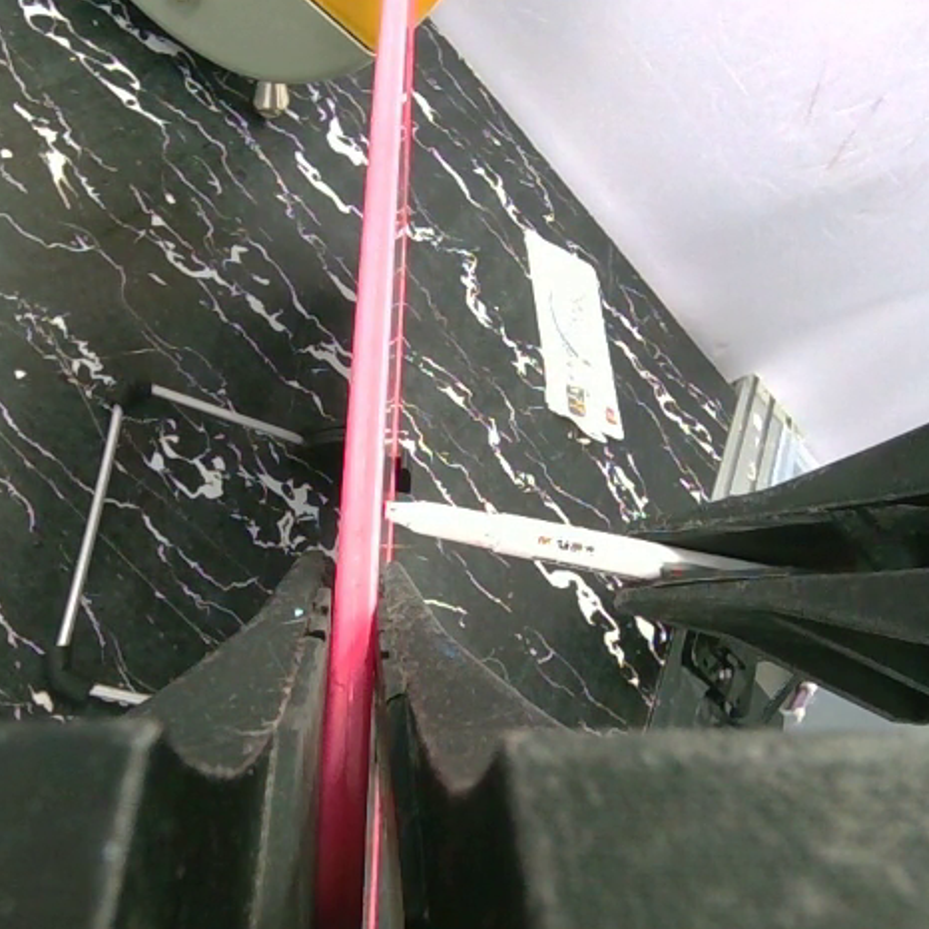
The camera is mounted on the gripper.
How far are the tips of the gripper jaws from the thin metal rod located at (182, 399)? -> 0.305 m
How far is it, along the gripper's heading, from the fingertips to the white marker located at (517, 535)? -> 0.042 m
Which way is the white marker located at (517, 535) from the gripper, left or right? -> Right
